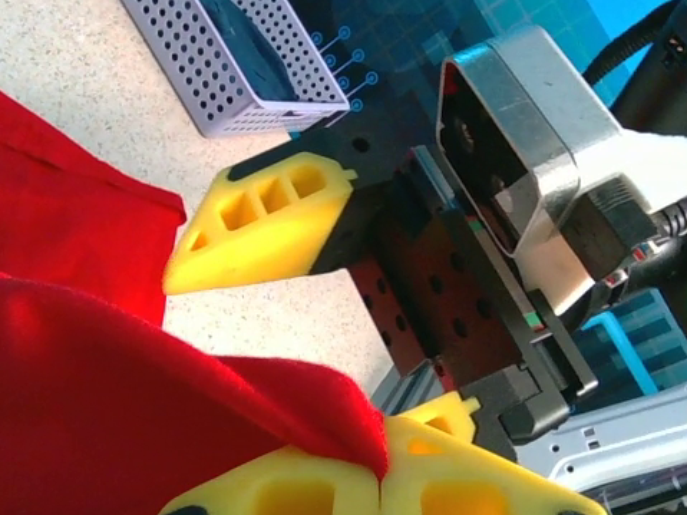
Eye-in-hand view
please estimate depth for the point at <187, 20>
A: 567 mm
B: 125 mm
C: 266 mm
A: 567 mm

Can you tell how much farther the camera is from the point at <303, 30> than from the basket @ <188, 36>?
A: 199 mm
B: 95 mm
A: 199 mm

Tell me the distance between the basket @ <188, 36> and the point at <303, 30>.
A: 140 mm
B: 241 mm
C: 415 mm
B: 241 mm

Check: the point at <379, 155> nearer than 300 mm to camera?
A: No
B: Yes
B: Yes

